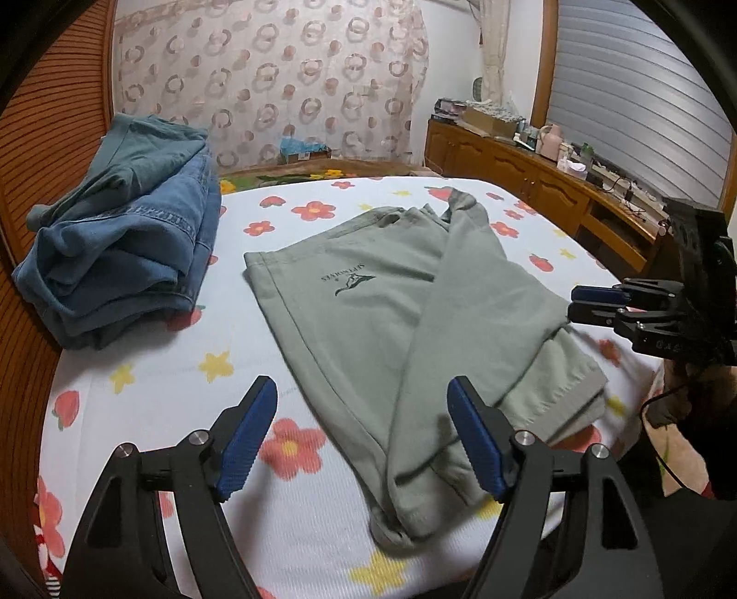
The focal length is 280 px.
[INFO] which farther the spot at pixel <598, 290> vs the cluttered wooden sideboard at <530, 184>: The cluttered wooden sideboard at <530, 184>
[INFO] 3D distance between the cluttered wooden sideboard at <530, 184> and the flowered bed sheet at <161, 369>: 164 centimeters
[INFO] depth at the flowered bed sheet at <161, 369>: 15 centimeters
[INFO] farther item, the spot at pixel <241, 99> vs the spot at pixel <409, 325>: The spot at pixel <241, 99>
[INFO] the spot at pixel <253, 197> vs the spot at pixel <227, 148> closest: The spot at pixel <253, 197>
